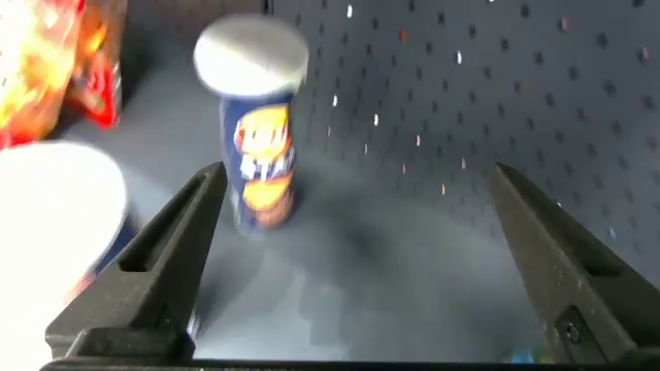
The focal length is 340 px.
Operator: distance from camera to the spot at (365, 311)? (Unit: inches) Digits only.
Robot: 13.1
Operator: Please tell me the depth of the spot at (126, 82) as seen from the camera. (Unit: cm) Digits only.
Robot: 47.1
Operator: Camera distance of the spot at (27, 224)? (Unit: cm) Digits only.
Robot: 13.2
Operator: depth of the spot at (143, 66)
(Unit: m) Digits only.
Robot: 0.493
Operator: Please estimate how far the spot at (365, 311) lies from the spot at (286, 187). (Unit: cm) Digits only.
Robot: 14.5
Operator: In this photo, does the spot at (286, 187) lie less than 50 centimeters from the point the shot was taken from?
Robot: Yes.
